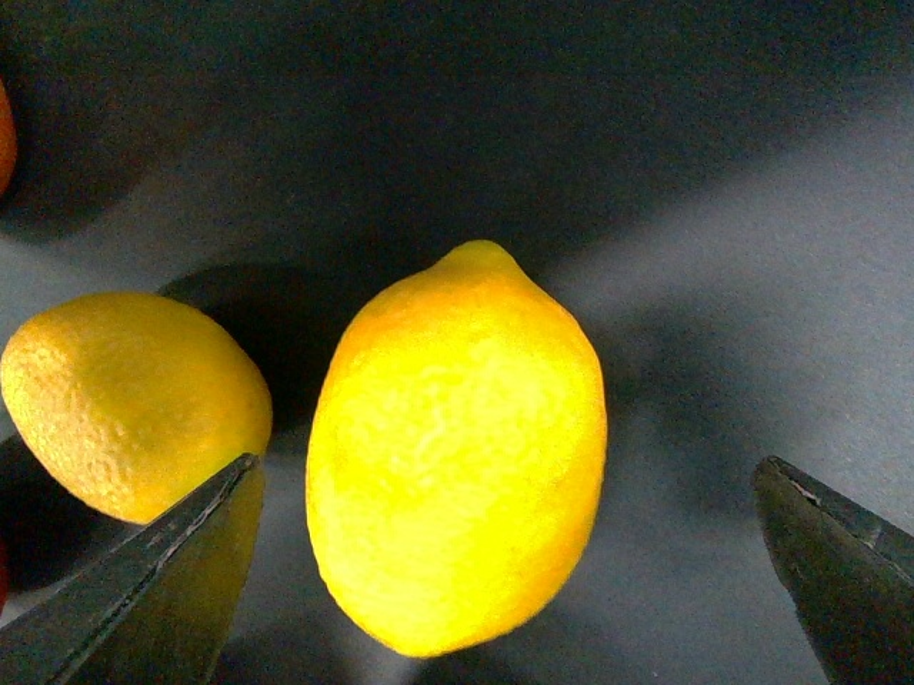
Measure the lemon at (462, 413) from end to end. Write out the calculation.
Real size ≈ 8.9 cm
Endpoints: (426, 655), (488, 241)
Apparent size = √((488 - 426)² + (655 - 241)²) = 419 px
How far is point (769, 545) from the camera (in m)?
0.097
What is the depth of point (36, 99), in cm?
20.4
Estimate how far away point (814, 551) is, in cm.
8.5
